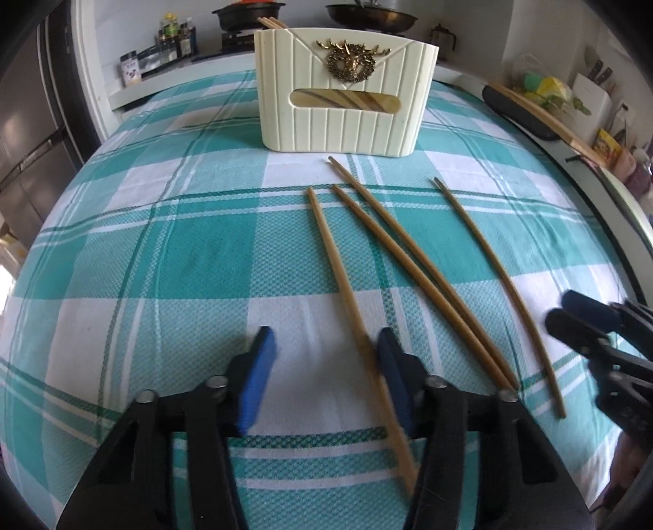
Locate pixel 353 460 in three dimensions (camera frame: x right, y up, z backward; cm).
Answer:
(1.4, -8.9, -9.2)

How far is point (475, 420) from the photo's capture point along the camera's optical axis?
6.1 centimetres

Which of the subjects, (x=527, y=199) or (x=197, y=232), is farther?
(x=527, y=199)

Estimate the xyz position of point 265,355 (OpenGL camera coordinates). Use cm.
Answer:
(-2.5, -3.6, -10.1)

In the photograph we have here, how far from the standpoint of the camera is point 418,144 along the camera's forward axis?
258 mm

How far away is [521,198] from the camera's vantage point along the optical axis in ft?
0.721

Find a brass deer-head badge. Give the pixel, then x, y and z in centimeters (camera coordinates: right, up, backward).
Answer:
[350,61], at (2.1, 16.6, -14.9)

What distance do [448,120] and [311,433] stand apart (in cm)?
45.0

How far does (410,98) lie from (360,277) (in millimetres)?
169

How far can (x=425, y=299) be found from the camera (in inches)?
5.58

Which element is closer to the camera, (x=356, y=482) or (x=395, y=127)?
(x=356, y=482)

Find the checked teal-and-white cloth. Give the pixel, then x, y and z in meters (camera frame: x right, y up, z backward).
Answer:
[163, 253], at (-0.116, 0.012, -0.154)

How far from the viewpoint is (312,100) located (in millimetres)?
184

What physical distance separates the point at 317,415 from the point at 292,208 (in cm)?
13.9

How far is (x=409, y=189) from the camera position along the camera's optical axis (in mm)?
203

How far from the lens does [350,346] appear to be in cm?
12.6

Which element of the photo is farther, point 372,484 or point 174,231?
point 174,231

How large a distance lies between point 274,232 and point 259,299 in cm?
5.1

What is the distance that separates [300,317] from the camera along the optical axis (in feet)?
0.440

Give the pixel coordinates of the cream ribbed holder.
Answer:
(347, 89)
